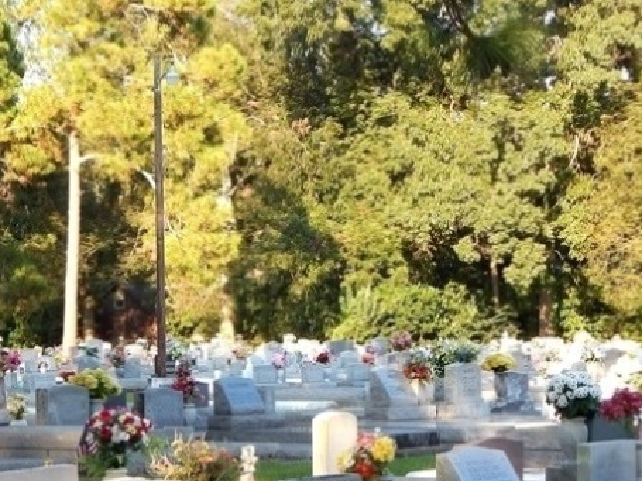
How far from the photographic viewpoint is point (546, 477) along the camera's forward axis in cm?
1479

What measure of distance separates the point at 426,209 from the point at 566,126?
4864 mm

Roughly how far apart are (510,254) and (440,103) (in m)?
4.78

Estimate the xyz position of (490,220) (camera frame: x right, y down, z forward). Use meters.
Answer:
(4.70, -0.54, 48.08)

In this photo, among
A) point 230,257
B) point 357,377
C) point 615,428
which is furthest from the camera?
point 230,257

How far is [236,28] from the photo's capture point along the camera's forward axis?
52.1 meters

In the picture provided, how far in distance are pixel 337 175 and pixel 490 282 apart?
5.95 meters

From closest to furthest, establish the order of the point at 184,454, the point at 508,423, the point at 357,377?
the point at 184,454
the point at 508,423
the point at 357,377

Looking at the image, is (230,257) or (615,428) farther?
(230,257)

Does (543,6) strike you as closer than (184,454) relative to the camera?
No

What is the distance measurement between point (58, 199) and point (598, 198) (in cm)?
1548

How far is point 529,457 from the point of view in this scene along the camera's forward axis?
19.1 m

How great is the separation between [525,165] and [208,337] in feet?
34.9

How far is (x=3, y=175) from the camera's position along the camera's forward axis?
49067 mm

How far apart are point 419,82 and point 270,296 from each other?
24.7 ft

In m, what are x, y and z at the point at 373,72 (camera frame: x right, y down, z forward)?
(1.56, -5.02, 51.96)

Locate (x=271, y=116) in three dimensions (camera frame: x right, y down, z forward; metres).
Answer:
(-1.43, -3.59, 50.28)

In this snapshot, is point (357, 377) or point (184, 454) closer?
point (184, 454)

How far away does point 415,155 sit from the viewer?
1923 inches

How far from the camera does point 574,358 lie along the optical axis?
1362 inches

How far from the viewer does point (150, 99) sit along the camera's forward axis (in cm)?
4421

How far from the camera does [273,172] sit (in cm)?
4853

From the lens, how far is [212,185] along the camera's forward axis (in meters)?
46.7
